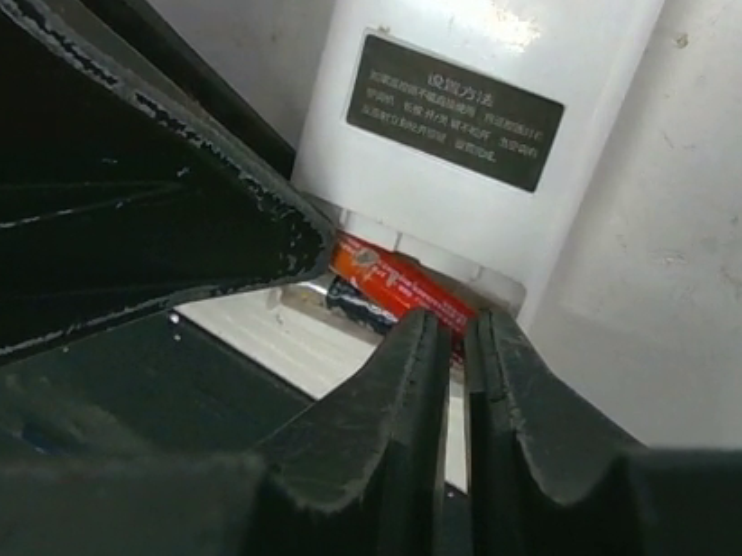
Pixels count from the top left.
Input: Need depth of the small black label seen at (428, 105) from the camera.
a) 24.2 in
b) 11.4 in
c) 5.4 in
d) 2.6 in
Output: c
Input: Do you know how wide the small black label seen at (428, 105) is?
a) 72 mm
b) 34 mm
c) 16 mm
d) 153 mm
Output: c
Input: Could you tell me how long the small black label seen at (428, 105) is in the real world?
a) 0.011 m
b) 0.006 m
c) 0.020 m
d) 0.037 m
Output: d
